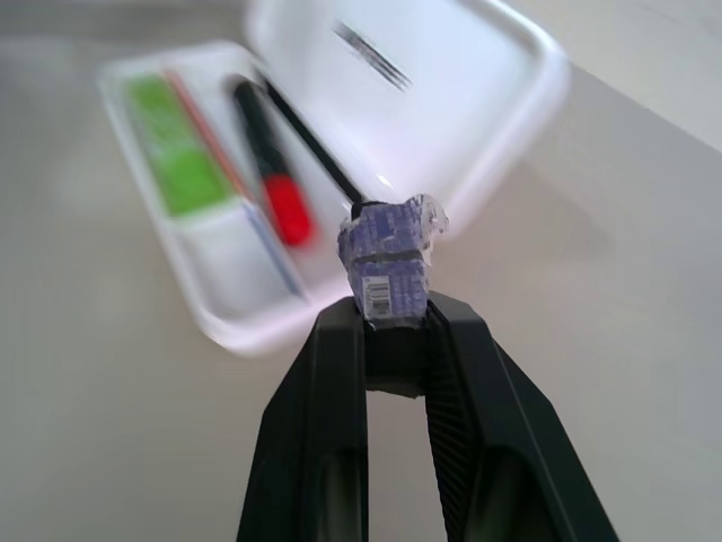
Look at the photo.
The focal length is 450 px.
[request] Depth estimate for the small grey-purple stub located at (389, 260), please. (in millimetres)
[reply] Estimated at 85 millimetres.
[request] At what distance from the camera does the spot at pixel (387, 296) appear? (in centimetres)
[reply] 8.4 centimetres or so.
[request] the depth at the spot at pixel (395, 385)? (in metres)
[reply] The depth is 0.083 metres.
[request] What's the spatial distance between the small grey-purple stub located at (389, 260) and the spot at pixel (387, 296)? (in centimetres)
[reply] Best guess: 0.7 centimetres.
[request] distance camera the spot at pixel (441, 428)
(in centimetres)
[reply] That's 7.2 centimetres.
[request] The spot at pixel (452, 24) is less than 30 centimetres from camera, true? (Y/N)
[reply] Y
